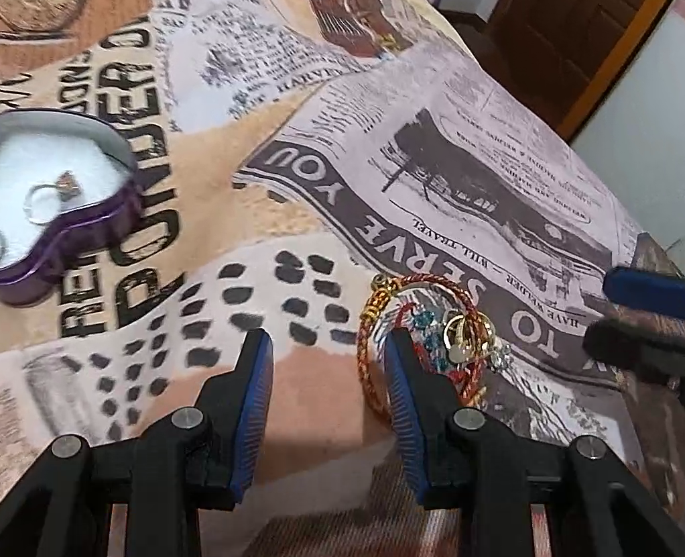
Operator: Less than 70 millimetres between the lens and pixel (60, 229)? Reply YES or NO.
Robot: NO
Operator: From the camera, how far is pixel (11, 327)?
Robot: Its depth is about 14.4 centimetres.
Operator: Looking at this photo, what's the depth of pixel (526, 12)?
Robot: 157.3 centimetres, roughly.
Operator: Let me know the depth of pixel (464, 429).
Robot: Maybe 7.8 centimetres.
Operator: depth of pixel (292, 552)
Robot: The depth is 10.2 centimetres.
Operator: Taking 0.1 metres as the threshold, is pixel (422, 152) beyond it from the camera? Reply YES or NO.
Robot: YES
